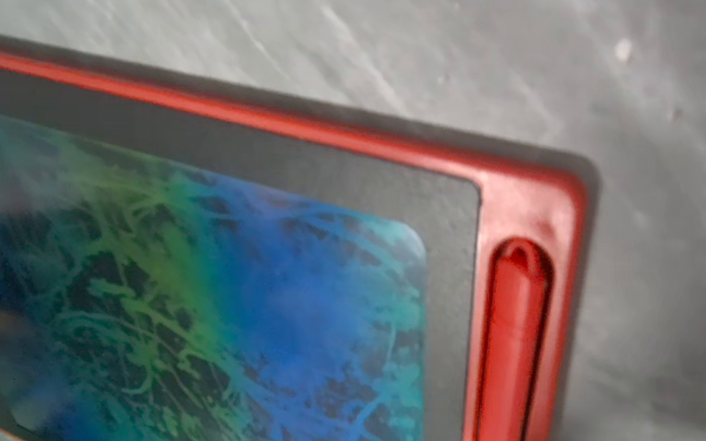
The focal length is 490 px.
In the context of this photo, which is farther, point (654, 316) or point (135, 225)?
point (135, 225)

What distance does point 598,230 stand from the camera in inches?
2.70

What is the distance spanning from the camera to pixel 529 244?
2.84 inches

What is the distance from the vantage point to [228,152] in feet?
0.321

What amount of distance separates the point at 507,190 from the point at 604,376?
36 mm

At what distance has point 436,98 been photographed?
76 mm

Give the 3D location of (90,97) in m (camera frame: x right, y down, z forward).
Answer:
(-0.049, -0.021, 0.112)

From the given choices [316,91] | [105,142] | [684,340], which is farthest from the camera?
[105,142]

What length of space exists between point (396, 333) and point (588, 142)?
0.048 m

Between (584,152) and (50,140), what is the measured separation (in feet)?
0.367

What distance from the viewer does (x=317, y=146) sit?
3.42 inches

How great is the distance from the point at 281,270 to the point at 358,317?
0.018 metres

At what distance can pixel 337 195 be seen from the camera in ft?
0.289

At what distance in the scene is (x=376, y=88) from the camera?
8.1 centimetres

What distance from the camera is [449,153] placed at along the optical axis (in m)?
0.076

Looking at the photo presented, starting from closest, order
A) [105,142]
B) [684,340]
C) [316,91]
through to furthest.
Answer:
[684,340], [316,91], [105,142]

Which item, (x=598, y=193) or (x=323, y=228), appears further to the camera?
(x=323, y=228)

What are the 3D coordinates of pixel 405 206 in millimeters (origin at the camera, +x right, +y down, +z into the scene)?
(9, -2, 82)

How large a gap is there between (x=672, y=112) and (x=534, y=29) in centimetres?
2.1

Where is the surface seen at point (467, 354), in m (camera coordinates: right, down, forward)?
(0.021, 0.023, 0.085)

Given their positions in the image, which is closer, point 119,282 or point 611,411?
point 611,411

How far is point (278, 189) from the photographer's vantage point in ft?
0.311
